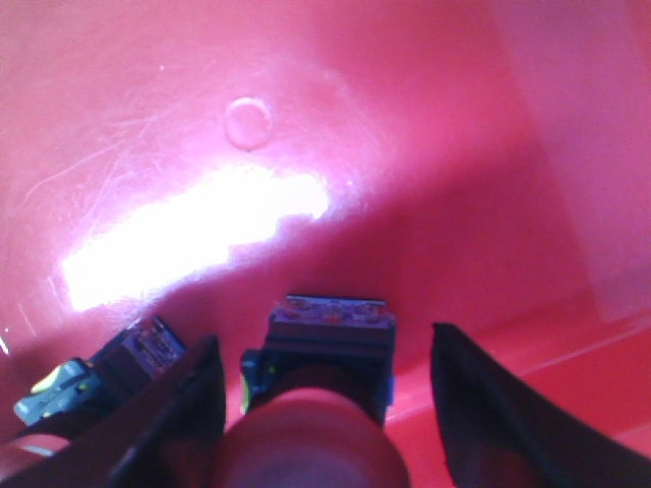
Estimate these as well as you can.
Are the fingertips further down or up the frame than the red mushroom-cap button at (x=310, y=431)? up
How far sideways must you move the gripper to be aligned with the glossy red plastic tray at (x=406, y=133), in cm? right by 2.2
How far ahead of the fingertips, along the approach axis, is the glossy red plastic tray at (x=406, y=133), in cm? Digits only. 5.6
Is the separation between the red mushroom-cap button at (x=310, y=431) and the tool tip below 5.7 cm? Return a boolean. true
